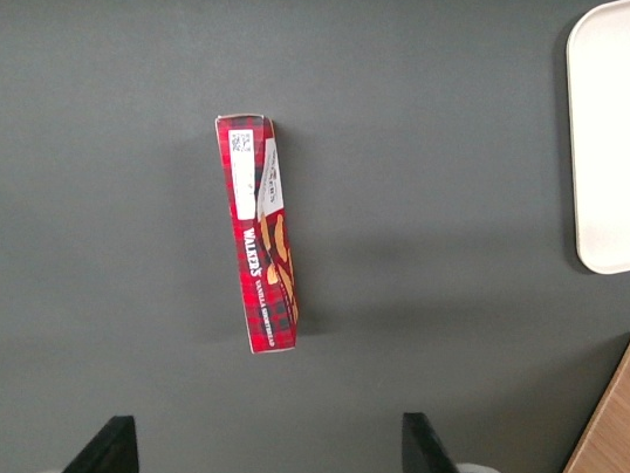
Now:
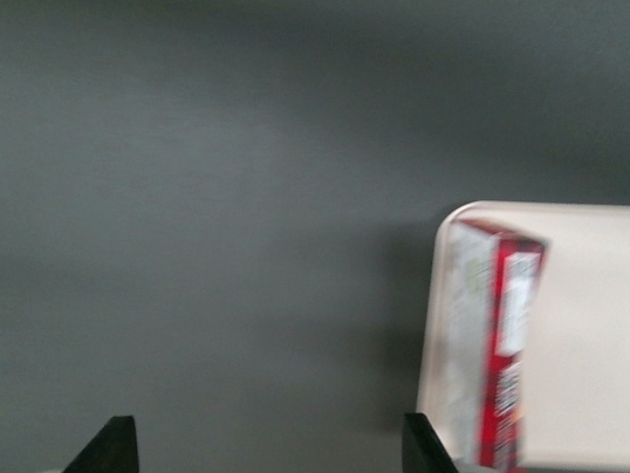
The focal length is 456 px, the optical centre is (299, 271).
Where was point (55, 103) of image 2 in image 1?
[190, 16]
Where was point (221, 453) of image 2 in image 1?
[400, 316]
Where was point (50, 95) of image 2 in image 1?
[185, 9]
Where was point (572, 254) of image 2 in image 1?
out of view
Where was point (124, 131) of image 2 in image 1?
[257, 25]
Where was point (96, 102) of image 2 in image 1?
[227, 4]
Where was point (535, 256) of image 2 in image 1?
out of view
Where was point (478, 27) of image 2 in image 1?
out of view
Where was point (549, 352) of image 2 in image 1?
out of view
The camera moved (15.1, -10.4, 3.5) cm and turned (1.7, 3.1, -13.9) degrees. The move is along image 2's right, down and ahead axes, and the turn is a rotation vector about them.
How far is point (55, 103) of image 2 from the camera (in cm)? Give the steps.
Match in image 1: (190, 16)
Lens distortion: small
Without the rotation = (190, 16) rotated by (-1.7, -3.1, 13.9) degrees = (229, 9)
Disparity in x = 229 − 55 = 174 px
Pixels from centre = 229 − 299 = -70 px
Depth = (focal length × move right − pixels from centre × move ahead) / disparity = (456 × 15.1 − (-70) × 3.5) / 174 = (6885.6 − (-245)) / 174 = 7130.6 / 174 = 41.0 cm
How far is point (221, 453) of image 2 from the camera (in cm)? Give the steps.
Match in image 1: (400, 316)
Lens distortion: small
Without the rotation = (400, 316) rotated by (-1.7, -3.1, 13.9) degrees = (360, 349)
Disparity in x = 360 − 221 = 139 px
Pixels from centre = 360 − 299 = 61 px
Depth = (focal length × move right − pixels from centre × move ahead) / disparity = (456 × 15.1 − 61 × 3.5) / 139 = (6885.6 − 213.5) / 139 = 6672.1 / 139 = 48.0 cm
